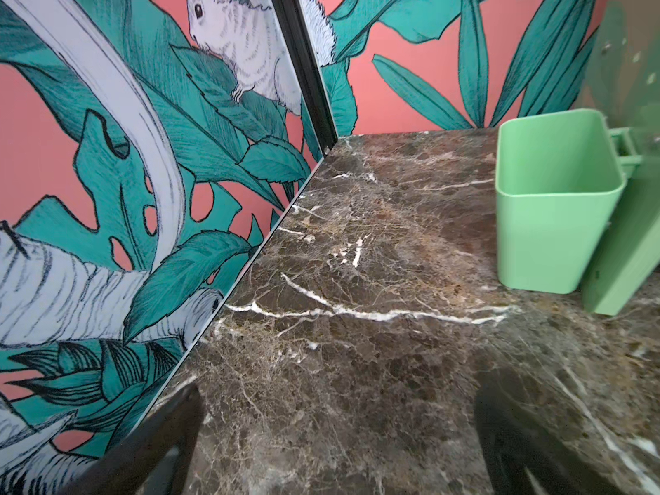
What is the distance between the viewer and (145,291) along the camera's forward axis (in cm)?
30.7

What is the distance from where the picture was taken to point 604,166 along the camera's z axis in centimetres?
16.7

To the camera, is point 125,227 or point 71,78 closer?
point 71,78

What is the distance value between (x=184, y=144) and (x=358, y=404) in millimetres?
311

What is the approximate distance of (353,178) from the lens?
415 mm

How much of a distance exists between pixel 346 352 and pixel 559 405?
5.93 inches

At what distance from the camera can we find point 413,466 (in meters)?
0.185

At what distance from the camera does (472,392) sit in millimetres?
200

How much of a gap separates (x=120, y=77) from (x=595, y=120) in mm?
391

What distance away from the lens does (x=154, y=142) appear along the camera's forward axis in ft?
0.960

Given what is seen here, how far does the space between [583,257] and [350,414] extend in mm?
194

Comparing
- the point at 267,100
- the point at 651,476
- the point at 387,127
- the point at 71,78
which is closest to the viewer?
the point at 651,476

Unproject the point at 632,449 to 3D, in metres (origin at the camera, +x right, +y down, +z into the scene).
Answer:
(0.173, 0.108, 0.158)

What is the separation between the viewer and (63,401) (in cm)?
25.9

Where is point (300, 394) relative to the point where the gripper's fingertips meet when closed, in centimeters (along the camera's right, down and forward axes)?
(-2.6, 6.7, 14.1)

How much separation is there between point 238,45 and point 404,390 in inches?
16.83

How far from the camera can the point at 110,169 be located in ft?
0.863

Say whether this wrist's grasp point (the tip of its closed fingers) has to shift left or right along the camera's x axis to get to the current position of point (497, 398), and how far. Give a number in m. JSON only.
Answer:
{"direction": "right", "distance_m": 0.049}

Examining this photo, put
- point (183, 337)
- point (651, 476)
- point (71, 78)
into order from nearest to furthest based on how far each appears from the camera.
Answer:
point (651, 476) → point (71, 78) → point (183, 337)

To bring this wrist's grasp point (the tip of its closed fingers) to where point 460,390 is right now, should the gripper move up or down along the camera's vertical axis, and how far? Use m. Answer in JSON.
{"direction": "down", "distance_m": 0.048}

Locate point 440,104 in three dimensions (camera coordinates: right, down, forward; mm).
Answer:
(178, -216, 436)

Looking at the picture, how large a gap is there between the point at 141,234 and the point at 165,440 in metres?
0.273

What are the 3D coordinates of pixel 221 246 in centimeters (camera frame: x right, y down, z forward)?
(-14.9, -0.3, 38.7)

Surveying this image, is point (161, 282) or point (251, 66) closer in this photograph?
point (161, 282)

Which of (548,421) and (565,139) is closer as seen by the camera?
(548,421)

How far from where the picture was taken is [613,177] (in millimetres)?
154

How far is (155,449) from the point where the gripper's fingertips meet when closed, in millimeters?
51
